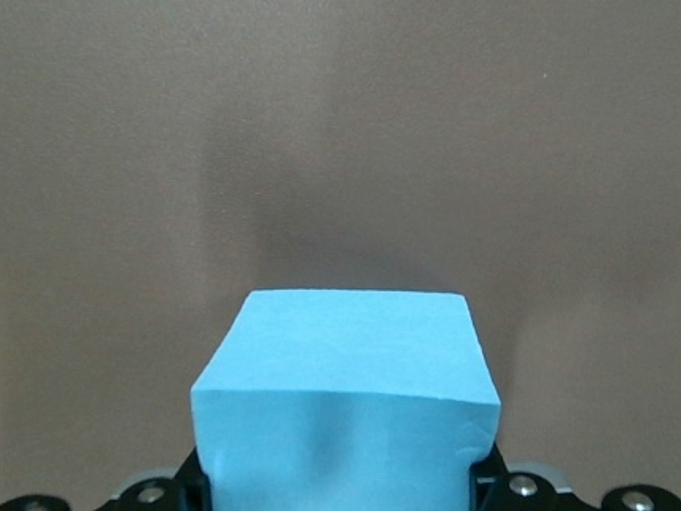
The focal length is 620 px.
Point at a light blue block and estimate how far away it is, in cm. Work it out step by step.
Location: (347, 408)
Edges: (196, 436), (494, 436)
Apparent size = 494 − 196 = 298 px
True size ≈ 5.8 cm
Distance = focal length × true size / apparent size = 620 × 5.8 / 298 = 12.1 cm
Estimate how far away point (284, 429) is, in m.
0.118
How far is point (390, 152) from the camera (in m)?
0.168
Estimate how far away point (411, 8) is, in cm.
16.0
